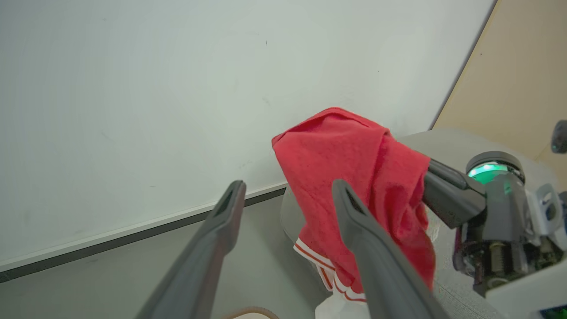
What distance separates the spot at [149, 134] from the camera in centimetres? 55.3
Any idea how far the spot at [231, 106] is from the spot at [322, 166] in centimetres? 53.4
The spot at [94, 228] is how far from the camera in centimetres? 59.3
